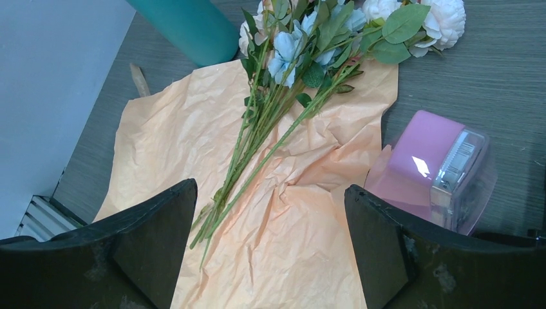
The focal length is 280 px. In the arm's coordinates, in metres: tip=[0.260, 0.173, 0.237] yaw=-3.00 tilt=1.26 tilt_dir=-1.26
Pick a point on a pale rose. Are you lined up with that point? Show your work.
Pale rose: pixel (376, 13)
Going straight down, the gripper lands at: (354, 223)
Gap right in the image ≈ 0.061 m
Gap up in the image ≈ 0.250 m
Image right, in the arm's axes = (cos(yaw), sin(yaw)) = (cos(-3.00), sin(-3.00)) = (-0.990, -0.141)
Image up, in the arm's axes = (-sin(yaw), cos(yaw)) = (0.141, -0.990)
Move = gap right × image right + gap up × image up = 0.061 × (-0.990, -0.141) + 0.250 × (0.141, -0.990) = (-0.025, -0.256) m
Target = tip + move = (0.260, 0.173) + (-0.025, -0.256) = (0.235, -0.083) m
Distance to move = √((-0.025)² + (-0.256)²) = 0.257 m
Lined up (within 0.02 m)? 0.257 ≥ 0.02, so no
